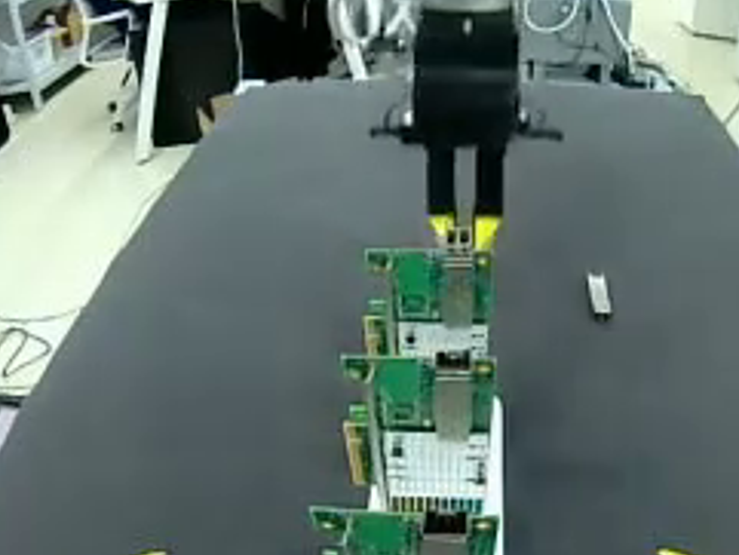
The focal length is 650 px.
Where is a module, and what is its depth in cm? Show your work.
Position in the image: (421, 427)
Edges: (344, 432), (489, 432)
Span in the image = 489 - 344 = 145 px
Physical span ≈ 6.8 cm
Distance = focal length · physical span / span in the image = 650 · 6.8 / 145 = 30.5 cm
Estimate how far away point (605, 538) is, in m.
0.359
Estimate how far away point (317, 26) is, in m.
2.713
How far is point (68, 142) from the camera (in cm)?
272.1
